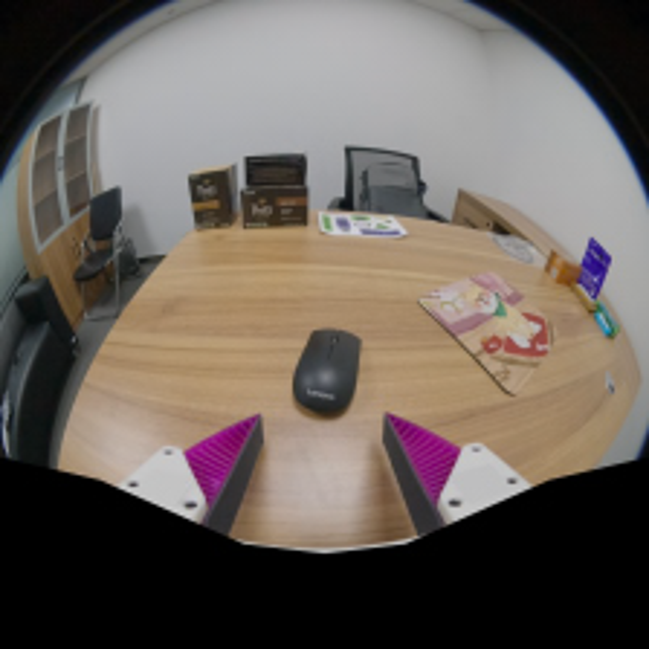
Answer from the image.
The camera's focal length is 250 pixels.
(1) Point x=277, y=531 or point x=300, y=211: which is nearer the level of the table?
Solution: point x=277, y=531
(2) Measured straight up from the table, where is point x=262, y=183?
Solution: 103 mm
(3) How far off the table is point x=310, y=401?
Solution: 21 mm
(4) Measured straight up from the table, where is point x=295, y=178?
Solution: 112 mm
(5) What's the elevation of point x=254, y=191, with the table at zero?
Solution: 90 mm
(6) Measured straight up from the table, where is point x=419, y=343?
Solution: 0 mm
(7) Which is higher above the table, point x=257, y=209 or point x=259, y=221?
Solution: point x=257, y=209
